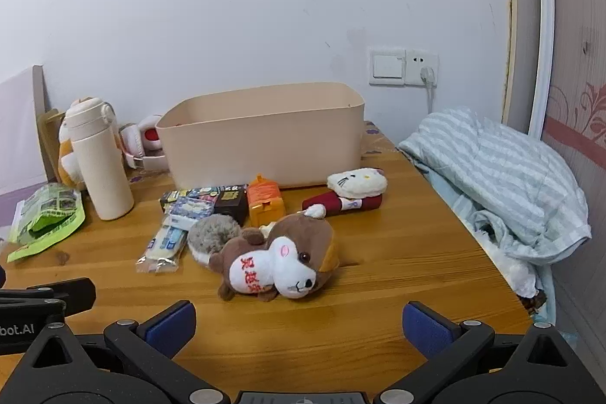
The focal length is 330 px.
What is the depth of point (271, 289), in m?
0.287
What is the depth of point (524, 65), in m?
0.608
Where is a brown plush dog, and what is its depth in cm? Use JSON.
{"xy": [291, 262], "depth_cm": 25.3}
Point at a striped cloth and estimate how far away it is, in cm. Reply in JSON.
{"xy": [520, 188], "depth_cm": 40.1}
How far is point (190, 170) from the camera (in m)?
0.418
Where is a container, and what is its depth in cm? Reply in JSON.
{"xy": [296, 135], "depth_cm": 39.7}
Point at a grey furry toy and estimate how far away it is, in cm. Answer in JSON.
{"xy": [207, 236], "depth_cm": 31.1}
